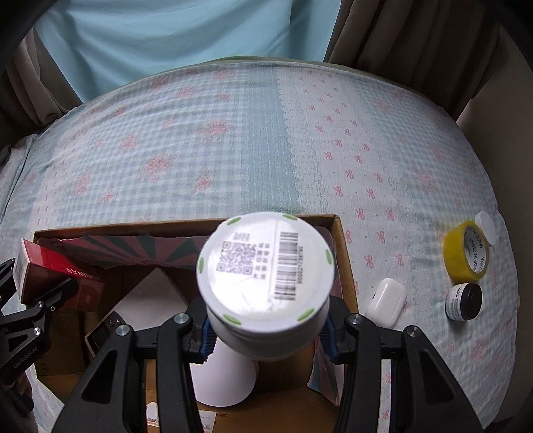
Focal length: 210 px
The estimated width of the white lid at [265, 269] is 1.9 inches.
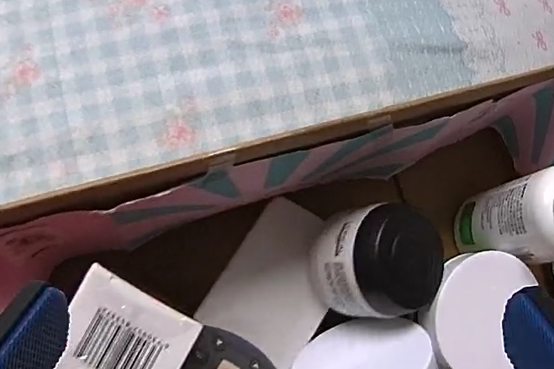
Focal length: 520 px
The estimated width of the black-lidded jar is 2.5 inches.
